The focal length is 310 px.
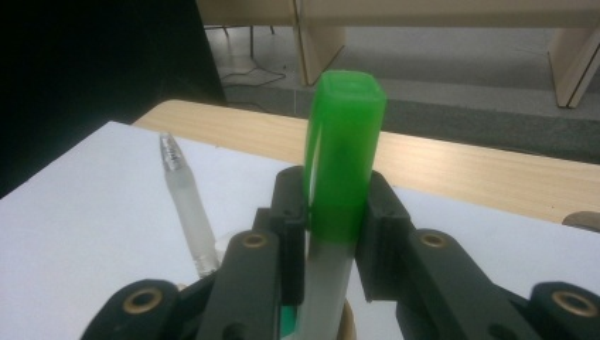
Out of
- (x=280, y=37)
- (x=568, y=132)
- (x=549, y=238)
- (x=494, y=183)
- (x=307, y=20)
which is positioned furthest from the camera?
(x=280, y=37)

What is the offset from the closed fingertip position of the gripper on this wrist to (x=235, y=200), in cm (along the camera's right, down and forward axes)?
(-6.9, 2.2, 17.6)

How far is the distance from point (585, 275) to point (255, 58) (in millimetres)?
2078

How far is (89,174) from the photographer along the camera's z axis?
350 millimetres

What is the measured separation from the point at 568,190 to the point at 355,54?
184.2cm

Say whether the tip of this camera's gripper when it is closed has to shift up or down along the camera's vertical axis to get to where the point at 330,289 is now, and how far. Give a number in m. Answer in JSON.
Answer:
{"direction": "down", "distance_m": 0.028}

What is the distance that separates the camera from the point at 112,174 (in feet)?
1.13

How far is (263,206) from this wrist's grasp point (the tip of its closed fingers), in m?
0.17

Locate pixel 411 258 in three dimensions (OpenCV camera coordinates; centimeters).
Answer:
(2.5, 1.9, 6.7)

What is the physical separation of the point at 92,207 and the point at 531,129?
1.57 m

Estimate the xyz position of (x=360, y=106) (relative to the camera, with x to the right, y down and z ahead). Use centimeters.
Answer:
(1.3, -1.4, 6.8)

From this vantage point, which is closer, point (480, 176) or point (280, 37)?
point (480, 176)

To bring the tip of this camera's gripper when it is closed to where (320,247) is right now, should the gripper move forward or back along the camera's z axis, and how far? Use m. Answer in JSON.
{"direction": "back", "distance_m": 0.029}

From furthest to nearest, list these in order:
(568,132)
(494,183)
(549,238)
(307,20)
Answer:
(307,20)
(568,132)
(494,183)
(549,238)

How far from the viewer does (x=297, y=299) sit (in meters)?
0.08

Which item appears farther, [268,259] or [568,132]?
[568,132]

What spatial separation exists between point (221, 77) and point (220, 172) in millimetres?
1751

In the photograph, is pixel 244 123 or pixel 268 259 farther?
pixel 244 123

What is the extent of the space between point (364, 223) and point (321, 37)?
5.966 feet

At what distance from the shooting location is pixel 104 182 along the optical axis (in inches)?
13.25

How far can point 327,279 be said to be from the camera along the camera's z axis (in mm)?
87

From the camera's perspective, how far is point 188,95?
1283mm

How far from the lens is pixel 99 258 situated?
26.3 cm

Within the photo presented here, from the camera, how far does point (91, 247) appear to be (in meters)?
0.27

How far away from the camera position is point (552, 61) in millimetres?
1543

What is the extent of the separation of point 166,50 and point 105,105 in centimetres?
30.6

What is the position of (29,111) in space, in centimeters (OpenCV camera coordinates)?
(-76.7, -16.6, 86.6)
